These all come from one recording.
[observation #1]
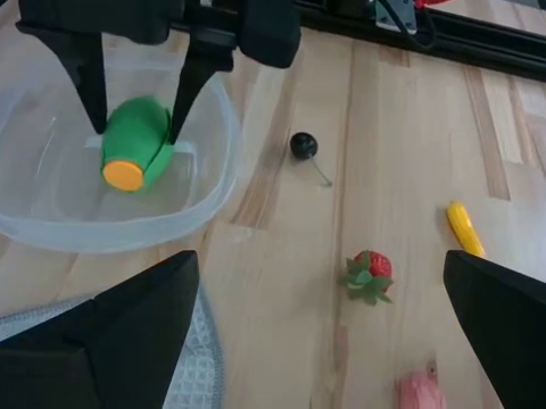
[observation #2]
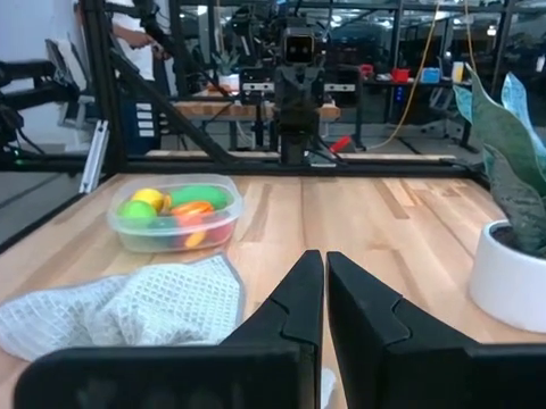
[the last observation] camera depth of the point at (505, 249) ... 325 mm
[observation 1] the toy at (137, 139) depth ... 263 mm
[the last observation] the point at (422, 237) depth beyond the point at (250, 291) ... 109 mm
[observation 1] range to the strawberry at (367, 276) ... 253 mm
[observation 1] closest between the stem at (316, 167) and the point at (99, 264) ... the point at (99, 264)
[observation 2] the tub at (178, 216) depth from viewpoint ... 447 mm
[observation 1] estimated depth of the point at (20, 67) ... 356 mm
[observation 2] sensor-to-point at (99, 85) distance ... 700 mm
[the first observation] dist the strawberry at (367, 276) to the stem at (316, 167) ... 118 mm
